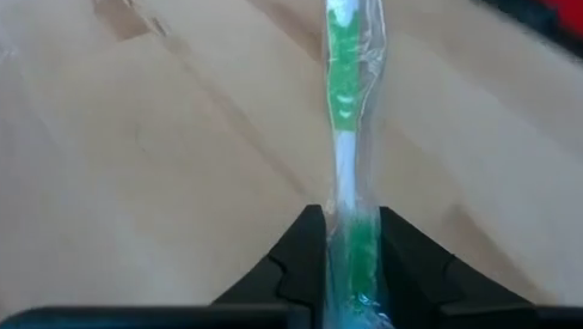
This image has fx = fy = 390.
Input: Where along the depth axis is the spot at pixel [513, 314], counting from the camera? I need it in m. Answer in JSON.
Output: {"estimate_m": 0.040}
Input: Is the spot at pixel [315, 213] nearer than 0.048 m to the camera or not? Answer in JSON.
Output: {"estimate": false}
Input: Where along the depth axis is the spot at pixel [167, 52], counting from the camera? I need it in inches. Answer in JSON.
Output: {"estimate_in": 5.5}
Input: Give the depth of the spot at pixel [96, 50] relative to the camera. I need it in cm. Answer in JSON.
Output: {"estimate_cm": 13.6}
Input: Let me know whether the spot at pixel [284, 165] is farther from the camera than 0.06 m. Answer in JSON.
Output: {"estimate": true}
